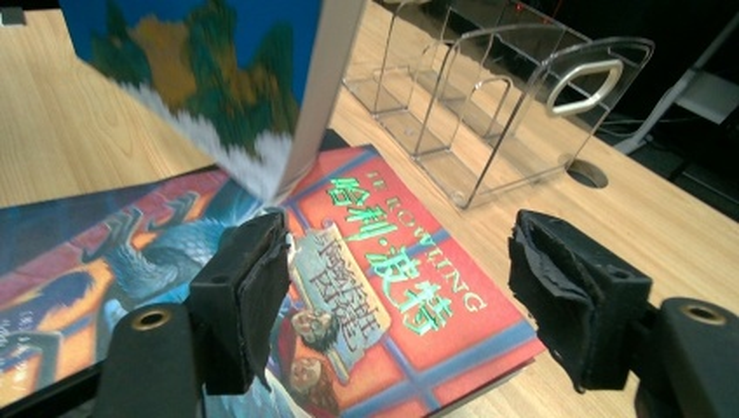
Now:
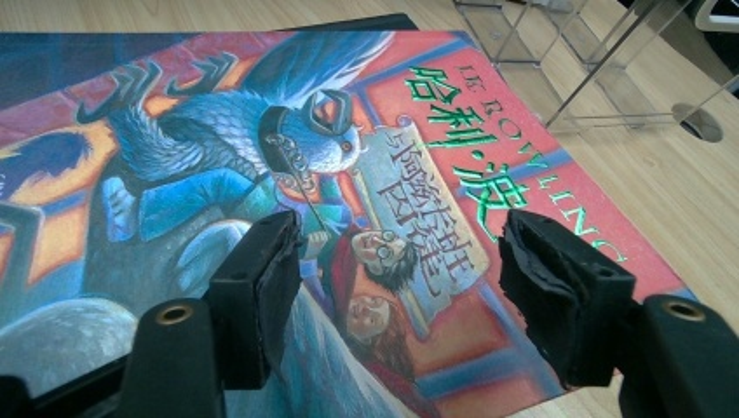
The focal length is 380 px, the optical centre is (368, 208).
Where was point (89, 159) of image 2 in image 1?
[93, 289]
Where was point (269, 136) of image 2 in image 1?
hidden
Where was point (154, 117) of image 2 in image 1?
[139, 250]
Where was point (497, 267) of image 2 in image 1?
[397, 323]
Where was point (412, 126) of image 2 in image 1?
[333, 226]
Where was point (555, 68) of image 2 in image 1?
[466, 149]
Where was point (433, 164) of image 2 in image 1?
[349, 253]
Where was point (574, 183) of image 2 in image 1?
[451, 253]
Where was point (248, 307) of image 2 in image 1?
on the gripper
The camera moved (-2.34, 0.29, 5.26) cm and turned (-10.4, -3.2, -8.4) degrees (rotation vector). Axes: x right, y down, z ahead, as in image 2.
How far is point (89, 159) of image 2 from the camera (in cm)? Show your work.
Match in image 1: (93, 289)
Lens distortion: small
With the camera's turn undone = (93, 289) rotated by (10.4, 3.2, 8.4) degrees = (124, 180)
Shift in x = 124 - 89 = 35 px
Pixels from centre = 124 - 368 = -244 px
Depth = (focal length * move right - pixels from centre * move ahead) / shift = (380 * (-2.34) - (-244) * 5.26) / 35 = (-889.2 - (-1283.44)) / 35 = 394.24 / 35 = 11.3 cm
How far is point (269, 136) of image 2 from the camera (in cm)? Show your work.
Match in image 1: hidden, so can't triangulate
Estimated depth ~ 13.4 cm
